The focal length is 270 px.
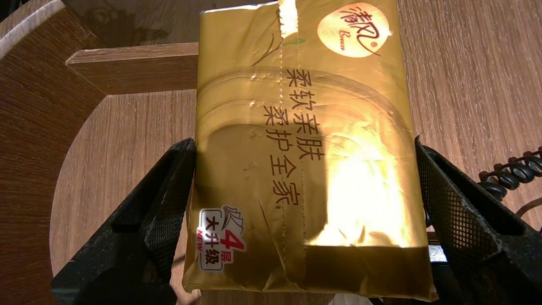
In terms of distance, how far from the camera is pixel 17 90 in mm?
219

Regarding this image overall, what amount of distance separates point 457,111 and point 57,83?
33.1cm

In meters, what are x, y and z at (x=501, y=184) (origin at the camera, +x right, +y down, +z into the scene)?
(0.145, 0.019, 0.170)

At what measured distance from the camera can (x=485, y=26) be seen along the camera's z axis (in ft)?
0.672

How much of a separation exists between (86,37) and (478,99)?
0.324m

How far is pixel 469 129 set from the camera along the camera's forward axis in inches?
7.22

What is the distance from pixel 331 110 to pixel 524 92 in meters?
0.186

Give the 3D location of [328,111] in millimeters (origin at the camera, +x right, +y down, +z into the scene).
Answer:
(20, -15, 99)

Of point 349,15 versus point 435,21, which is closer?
point 349,15

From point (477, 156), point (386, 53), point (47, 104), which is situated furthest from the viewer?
point (47, 104)

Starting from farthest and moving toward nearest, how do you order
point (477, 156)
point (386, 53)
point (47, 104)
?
point (47, 104) > point (477, 156) > point (386, 53)

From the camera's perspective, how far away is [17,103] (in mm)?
224

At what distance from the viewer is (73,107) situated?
0.888ft

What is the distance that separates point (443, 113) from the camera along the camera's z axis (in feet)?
0.611

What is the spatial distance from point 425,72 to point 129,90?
0.284m

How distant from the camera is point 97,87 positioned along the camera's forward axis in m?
0.283

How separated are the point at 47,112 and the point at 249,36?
0.235 m

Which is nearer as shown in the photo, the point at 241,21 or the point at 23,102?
the point at 241,21

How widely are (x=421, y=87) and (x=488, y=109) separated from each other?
0.160 ft

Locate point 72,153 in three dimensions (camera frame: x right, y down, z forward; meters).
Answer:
(-0.213, 0.000, 0.285)

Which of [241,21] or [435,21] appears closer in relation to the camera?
[241,21]

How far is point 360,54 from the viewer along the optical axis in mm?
118

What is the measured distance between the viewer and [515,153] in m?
0.180
